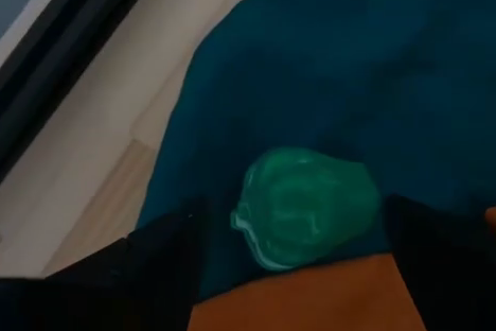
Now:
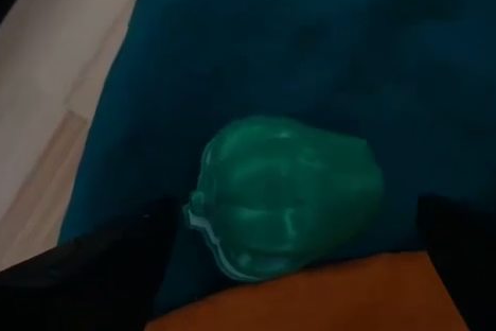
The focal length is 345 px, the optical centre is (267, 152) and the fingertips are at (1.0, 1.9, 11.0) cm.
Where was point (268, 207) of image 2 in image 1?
[298, 214]
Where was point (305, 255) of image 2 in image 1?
[321, 249]
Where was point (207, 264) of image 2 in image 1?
[245, 257]
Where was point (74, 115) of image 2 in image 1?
[137, 141]
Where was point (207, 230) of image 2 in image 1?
[248, 231]
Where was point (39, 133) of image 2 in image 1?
[109, 155]
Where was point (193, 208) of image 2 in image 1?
[239, 214]
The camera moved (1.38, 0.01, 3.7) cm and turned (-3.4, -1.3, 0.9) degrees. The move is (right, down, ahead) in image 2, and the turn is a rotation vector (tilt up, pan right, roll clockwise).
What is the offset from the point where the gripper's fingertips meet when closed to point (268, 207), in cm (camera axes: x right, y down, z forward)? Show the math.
Same point in image 1: (298, 214)
Lens distortion: small
With the camera's turn undone = (298, 214) rotated by (3.4, 1.3, -0.9) degrees = (306, 193)
Disparity in x = 306 − 268 = 38 px
Pixels from centre = 306 − 267 = 39 px
Depth = (focal length × move right − pixels from centre × move ahead) ÷ disparity = (345 × 1.38 − 39 × 3.7) ÷ 38 = (476.1 − 144.3) ÷ 38 = 331.8 ÷ 38 = 8.7 cm
Right of the camera = (x − centre x) × depth ÷ focal length = (268 − 267) × 8.7 ÷ 345 = 0.0 cm
Down from the camera = (y − centre y) × depth ÷ focal length = (207 − 152) × 8.7 ÷ 345 = 1.4 cm
From the fingertips = (right, down, depth) − fingertips = (0.0, 1.4, 8.7) − (1.0, 1.9, 11.0) = (-1.0, -0.5, -2.3) cm
Between the fingers? maybe
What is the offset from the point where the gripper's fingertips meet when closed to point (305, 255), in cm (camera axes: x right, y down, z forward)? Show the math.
Same point in image 1: (321, 249)
Lens distortion: small
With the camera's turn undone = (321, 249) rotated by (3.4, 1.3, -0.9) degrees = (330, 227)
Disparity in y = 227 − 255 = -28 px
Pixels from centre = 227 − 152 = 75 px
Depth = (focal length × move down − pixels from centre × move ahead) ÷ disparity = (345 × 0.01 − 75 × 3.7) ÷ (-28) = (3.45 − 277.5) ÷ (-28) = -274.05 ÷ (-28) = 9.8 cm
Right of the camera = (x − centre x) × depth ÷ focal length = (305 − 267) × 9.8 ÷ 345 = 1.1 cm
Down from the camera = (y − centre y) × depth ÷ focal length = (255 − 152) × 9.8 ÷ 345 = 2.9 cm
From the fingertips = (right, down, depth) − fingertips = (1.1, 2.9, 9.8) − (1.0, 1.9, 11.0) = (0.1, 1.0, -1.2) cm
Between the fingers? yes
